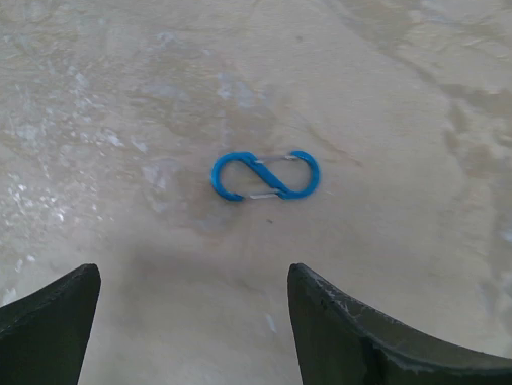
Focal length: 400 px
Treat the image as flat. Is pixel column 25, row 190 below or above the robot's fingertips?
Above
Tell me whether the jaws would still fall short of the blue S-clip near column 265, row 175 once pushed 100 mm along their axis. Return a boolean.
False
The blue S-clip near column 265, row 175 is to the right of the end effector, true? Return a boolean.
True
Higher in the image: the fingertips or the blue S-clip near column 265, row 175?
The blue S-clip near column 265, row 175
